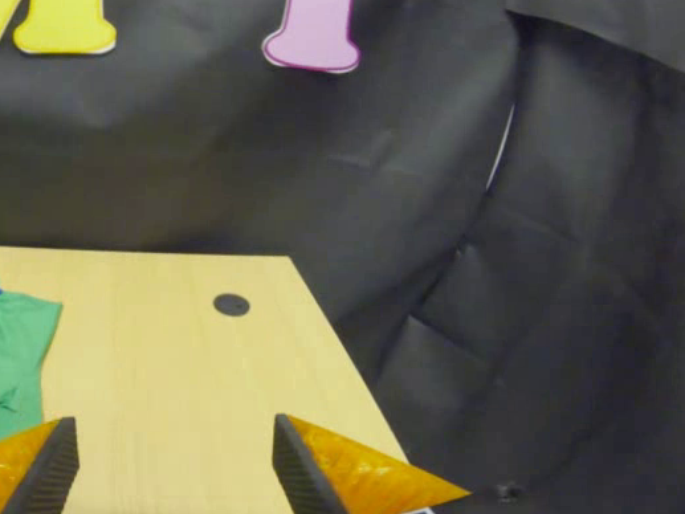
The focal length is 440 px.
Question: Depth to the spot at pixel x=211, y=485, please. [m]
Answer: Roughly 0.332 metres.

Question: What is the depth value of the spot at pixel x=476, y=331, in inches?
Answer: Roughly 32.4 inches.

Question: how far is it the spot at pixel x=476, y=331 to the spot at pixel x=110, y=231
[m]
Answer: Roughly 0.720 metres.

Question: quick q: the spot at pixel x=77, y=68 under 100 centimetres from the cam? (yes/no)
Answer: Yes.

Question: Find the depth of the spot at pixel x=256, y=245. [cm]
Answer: Roughly 72.3 centimetres.

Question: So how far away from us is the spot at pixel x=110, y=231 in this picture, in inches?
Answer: Roughly 23.8 inches.

